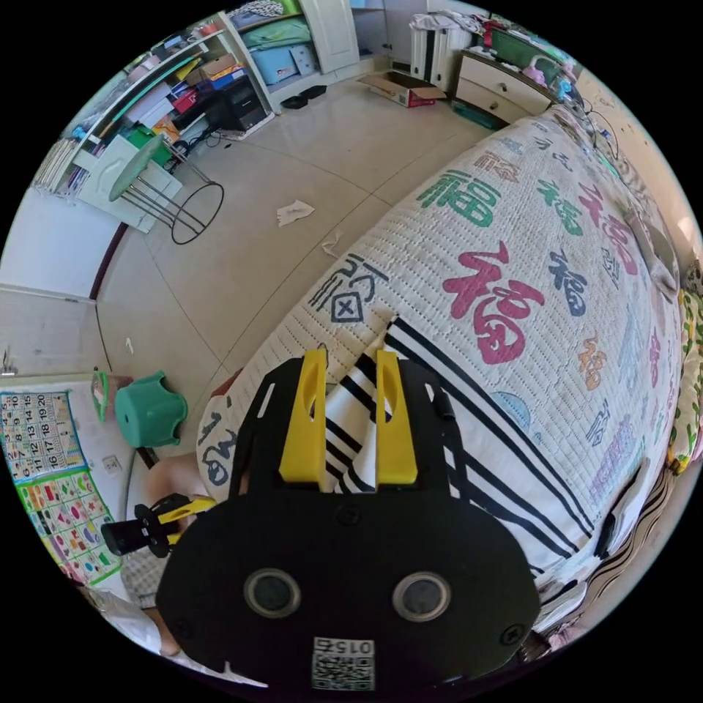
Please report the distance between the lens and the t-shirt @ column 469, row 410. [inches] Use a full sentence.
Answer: From where the picture was taken, the t-shirt @ column 469, row 410 is about 6.8 in away.
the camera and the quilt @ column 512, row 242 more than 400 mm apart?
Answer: No.
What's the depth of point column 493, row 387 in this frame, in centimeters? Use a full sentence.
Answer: Measured from the camera, point column 493, row 387 is 17.0 cm away.
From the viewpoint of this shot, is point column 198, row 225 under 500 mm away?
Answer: No.
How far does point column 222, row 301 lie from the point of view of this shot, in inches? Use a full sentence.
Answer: Measured from the camera, point column 222, row 301 is 29.6 in away.
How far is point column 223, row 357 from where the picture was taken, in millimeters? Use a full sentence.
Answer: Measured from the camera, point column 223, row 357 is 750 mm away.
